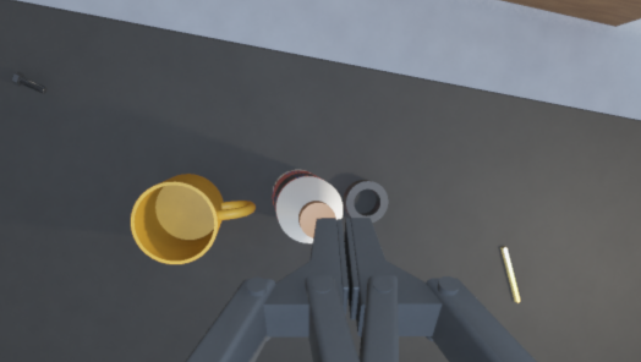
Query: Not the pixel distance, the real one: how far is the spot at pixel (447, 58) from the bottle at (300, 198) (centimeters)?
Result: 91.4 cm
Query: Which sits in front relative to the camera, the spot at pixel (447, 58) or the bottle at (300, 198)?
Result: the bottle at (300, 198)
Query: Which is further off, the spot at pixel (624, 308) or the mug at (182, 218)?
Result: the spot at pixel (624, 308)
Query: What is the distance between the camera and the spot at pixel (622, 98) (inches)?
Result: 48.4 in
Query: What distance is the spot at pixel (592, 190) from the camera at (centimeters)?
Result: 55.4 cm
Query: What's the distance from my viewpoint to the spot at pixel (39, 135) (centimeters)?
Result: 44.1 cm
